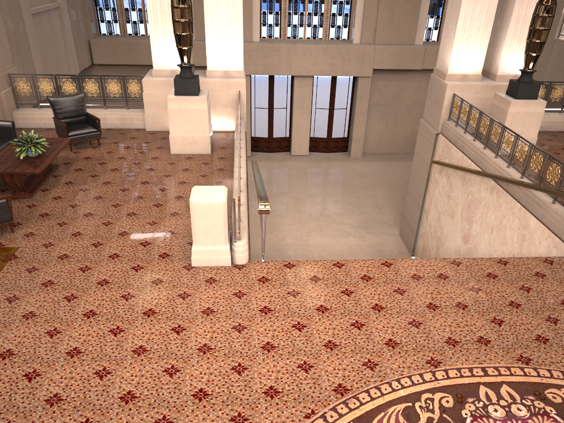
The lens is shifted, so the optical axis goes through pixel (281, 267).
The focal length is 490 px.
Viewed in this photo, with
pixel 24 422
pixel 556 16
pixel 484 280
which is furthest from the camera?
pixel 556 16

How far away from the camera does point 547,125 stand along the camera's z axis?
10.3 metres

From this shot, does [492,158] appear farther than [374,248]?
No

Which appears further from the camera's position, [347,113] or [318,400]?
[347,113]

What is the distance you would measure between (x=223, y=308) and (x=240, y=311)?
0.18 metres

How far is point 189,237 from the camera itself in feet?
19.8

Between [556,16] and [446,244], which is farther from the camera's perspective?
[556,16]

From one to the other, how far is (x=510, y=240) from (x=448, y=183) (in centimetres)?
258

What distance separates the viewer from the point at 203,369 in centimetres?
412

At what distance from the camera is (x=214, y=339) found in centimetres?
444

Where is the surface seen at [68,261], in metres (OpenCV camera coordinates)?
(-2.41, -0.06, 5.48)

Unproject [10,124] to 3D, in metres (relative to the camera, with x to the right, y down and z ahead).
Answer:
(-4.31, -2.27, 7.69)

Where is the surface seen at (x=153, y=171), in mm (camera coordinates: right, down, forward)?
(-2067, -1553, 7834)

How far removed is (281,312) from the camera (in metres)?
4.81

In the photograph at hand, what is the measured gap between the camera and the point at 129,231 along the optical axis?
611cm

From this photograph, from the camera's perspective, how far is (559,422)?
375 centimetres

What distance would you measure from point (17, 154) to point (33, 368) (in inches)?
163

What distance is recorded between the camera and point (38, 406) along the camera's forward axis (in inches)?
147

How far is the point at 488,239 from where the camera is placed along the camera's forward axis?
8.06 meters

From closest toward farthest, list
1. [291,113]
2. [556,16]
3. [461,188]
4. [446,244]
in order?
[461,188], [446,244], [556,16], [291,113]

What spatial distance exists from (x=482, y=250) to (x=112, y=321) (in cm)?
627

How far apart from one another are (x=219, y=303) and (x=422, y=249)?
7.30 metres

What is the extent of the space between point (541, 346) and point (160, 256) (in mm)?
4064
